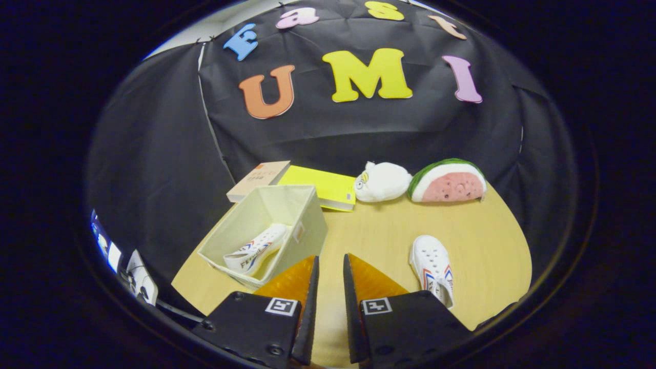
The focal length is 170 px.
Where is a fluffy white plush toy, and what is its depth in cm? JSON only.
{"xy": [382, 181], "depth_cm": 49.2}
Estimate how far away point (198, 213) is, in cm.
67.8
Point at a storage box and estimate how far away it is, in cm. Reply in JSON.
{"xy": [302, 225], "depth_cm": 30.7}
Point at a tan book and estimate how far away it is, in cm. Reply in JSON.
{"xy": [259, 179], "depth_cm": 57.0}
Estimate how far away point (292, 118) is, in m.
0.677
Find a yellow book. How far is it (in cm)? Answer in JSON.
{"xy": [323, 185], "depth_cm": 56.2}
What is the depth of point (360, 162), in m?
0.758
